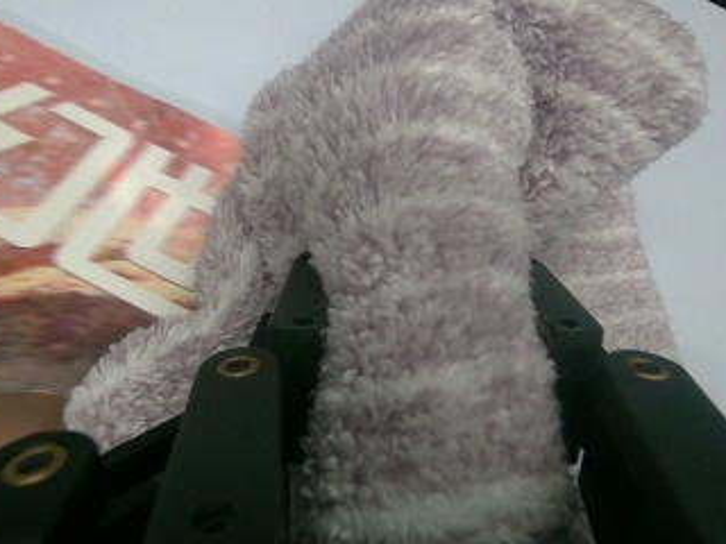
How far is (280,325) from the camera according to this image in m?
0.07

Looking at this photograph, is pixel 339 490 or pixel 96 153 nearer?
pixel 339 490

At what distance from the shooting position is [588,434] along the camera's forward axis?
7.1 cm

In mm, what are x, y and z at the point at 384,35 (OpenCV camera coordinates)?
(4, -42, 87)

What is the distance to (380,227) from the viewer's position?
0.07 metres

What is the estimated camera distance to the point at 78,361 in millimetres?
104

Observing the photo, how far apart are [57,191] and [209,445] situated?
9.3 cm

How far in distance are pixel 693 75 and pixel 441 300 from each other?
0.231ft

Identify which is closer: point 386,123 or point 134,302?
point 386,123

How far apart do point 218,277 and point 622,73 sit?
0.280 ft

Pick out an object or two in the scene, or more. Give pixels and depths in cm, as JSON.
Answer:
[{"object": "fluffy lilac-grey cloth", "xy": [439, 227], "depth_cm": 7.2}]

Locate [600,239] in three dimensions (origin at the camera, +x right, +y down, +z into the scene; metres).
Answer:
(0.051, -0.007, 0.105)

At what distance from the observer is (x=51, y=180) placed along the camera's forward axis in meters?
0.12

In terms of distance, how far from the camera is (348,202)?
0.08 metres

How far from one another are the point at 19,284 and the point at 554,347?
0.11 meters

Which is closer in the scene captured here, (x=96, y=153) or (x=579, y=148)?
(x=579, y=148)

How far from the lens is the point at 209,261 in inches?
3.96

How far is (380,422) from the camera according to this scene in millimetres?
64
